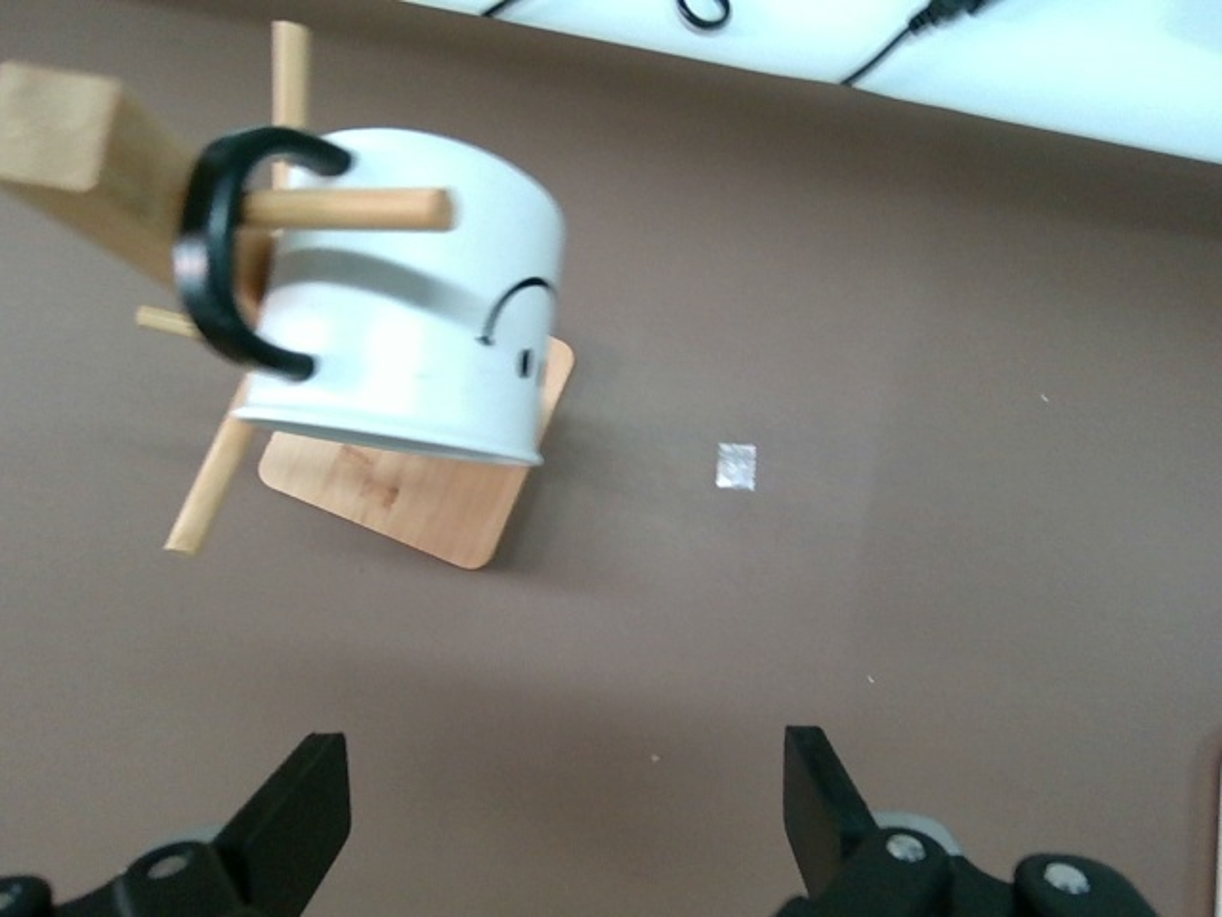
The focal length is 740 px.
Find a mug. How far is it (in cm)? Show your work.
Position in the image: (401, 339)
Edge pixels: (176, 268), (552, 306)
Apparent span = sqrt((552 - 176)^2 + (306 - 268)^2) = 378 px
Physical span: about 10.4 cm
Distance = focal length * physical span / apparent span = 740 * 10.4 / 378 = 20.4 cm
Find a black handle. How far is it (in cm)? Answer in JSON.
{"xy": [231, 157], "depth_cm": 17.0}
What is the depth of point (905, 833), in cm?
10.7
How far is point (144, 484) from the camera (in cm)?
48.2
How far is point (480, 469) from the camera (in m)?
0.478
